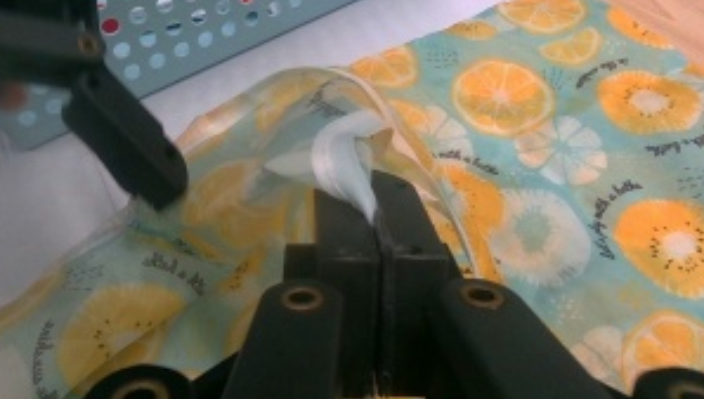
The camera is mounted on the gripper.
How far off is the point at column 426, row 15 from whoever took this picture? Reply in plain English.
The depth is 32 cm.
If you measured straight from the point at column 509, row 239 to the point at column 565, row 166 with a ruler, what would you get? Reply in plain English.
My estimate is 5 cm.
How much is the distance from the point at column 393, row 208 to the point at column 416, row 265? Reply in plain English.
Best guess: 2 cm.
